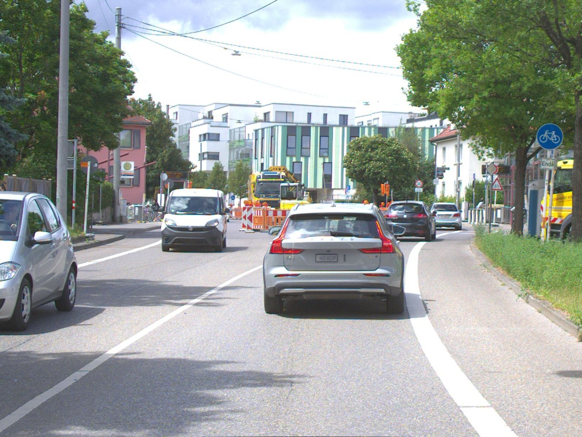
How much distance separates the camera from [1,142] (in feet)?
145

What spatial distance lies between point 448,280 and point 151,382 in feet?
44.4

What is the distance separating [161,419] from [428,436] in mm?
1862

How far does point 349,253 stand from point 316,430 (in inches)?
287

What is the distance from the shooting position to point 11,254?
14518 mm

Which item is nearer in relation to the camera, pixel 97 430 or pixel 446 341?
pixel 97 430

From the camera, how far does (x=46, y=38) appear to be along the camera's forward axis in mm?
52141

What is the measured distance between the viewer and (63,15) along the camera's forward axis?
47.6 meters

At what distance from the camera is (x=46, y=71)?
5476cm

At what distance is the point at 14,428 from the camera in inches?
327

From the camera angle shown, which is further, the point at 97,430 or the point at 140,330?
the point at 140,330

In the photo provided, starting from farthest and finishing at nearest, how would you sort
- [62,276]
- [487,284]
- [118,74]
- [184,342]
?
[118,74], [487,284], [62,276], [184,342]

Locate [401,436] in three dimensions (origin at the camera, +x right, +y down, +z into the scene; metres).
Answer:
(0.73, 1.42, 8.23)

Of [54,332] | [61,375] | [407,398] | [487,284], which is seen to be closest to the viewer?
[407,398]

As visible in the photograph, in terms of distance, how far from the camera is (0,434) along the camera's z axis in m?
8.07

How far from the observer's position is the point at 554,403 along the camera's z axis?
374 inches

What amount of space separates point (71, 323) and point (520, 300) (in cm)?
702

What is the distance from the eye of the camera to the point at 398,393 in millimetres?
9920

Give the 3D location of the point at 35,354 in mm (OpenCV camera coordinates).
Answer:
(-2513, 1328, 12292)

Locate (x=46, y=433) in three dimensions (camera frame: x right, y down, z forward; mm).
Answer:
(-1581, 1383, 8080)

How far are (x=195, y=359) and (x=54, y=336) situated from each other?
2604 millimetres

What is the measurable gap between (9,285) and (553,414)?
7277mm

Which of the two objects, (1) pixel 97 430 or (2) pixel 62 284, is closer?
(1) pixel 97 430
